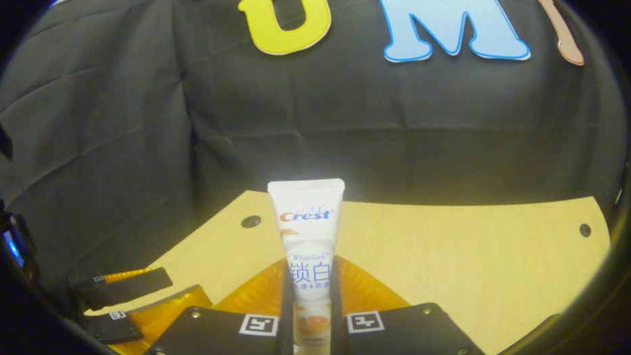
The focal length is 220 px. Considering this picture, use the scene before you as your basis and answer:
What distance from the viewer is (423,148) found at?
480 mm

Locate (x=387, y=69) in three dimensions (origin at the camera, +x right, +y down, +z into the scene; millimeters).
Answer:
(174, -286, 437)

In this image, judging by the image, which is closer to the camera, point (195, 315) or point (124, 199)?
point (195, 315)

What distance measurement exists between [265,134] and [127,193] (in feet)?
2.119

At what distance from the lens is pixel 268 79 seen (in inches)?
23.00

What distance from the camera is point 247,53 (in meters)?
0.562

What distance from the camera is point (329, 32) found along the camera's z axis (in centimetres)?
45.1

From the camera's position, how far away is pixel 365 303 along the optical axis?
84mm

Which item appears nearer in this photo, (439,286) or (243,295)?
(243,295)

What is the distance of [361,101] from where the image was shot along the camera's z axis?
1.662 ft

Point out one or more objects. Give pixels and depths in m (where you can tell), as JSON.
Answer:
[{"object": "toothpaste", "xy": [309, 255], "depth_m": 0.120}, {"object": "worktop", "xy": [484, 255]}]

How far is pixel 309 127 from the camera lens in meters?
0.607

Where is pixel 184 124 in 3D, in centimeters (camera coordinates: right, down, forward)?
(-56.0, -25.4, 78.6)

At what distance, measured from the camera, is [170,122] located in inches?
28.59

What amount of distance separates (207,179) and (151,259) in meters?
0.536

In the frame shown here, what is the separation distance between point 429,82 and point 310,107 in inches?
12.98

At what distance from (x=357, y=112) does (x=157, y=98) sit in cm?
77.9

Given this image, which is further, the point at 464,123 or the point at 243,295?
the point at 464,123
